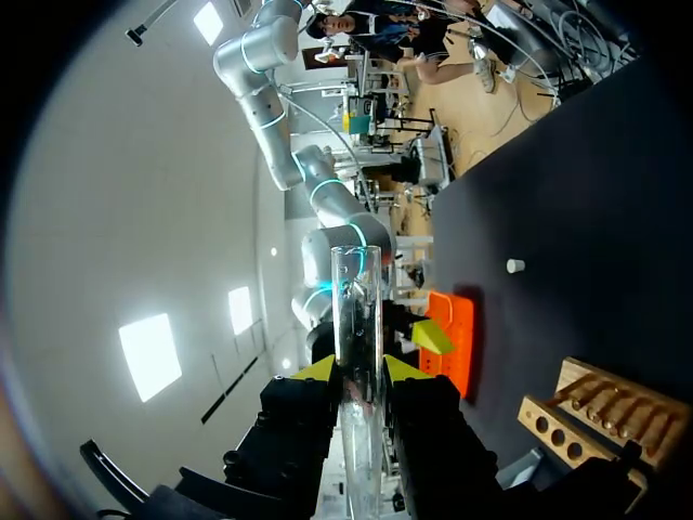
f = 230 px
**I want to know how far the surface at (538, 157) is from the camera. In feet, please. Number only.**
0.7

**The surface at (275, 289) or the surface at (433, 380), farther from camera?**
surface at (275, 289)

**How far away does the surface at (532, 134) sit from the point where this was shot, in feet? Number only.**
0.7

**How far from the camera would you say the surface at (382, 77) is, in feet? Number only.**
11.5

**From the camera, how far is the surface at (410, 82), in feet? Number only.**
8.3

